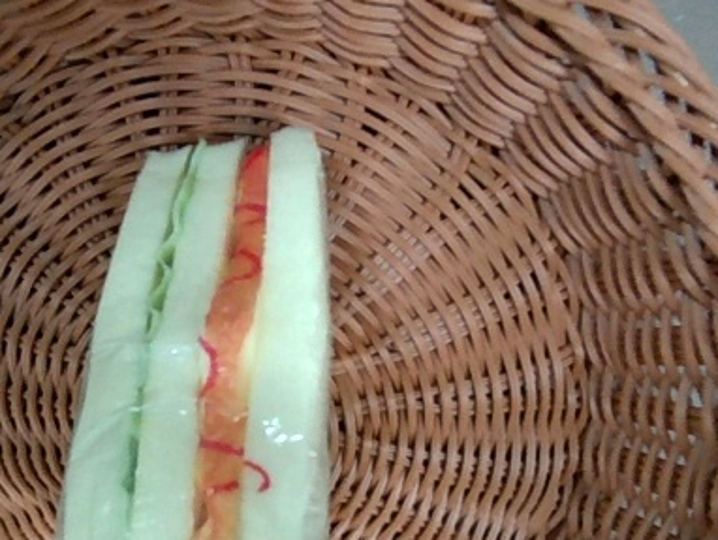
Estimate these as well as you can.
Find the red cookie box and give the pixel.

I can't see the red cookie box here.

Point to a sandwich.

(203, 458)

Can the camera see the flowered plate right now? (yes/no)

No

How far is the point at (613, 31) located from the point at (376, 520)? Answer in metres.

Around 0.150 metres

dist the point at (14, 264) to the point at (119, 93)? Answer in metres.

Around 0.060 metres

